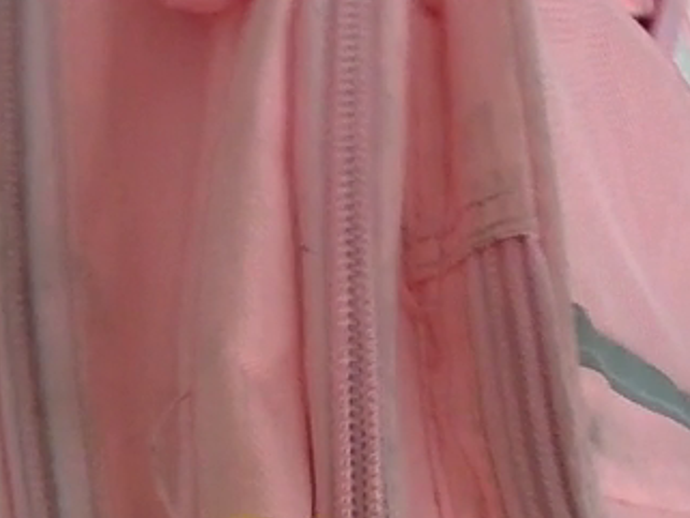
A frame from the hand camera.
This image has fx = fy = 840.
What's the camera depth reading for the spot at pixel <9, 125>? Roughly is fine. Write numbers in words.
Thirteen centimetres
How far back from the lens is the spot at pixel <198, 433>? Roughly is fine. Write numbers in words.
Eleven centimetres
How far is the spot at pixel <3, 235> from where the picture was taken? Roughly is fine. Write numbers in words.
Twelve centimetres
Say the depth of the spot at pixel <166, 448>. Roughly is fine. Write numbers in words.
Twelve centimetres
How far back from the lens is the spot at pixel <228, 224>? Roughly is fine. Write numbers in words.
Twelve centimetres
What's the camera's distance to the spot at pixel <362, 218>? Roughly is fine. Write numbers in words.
Twelve centimetres
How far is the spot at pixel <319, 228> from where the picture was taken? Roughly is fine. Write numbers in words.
Twelve centimetres
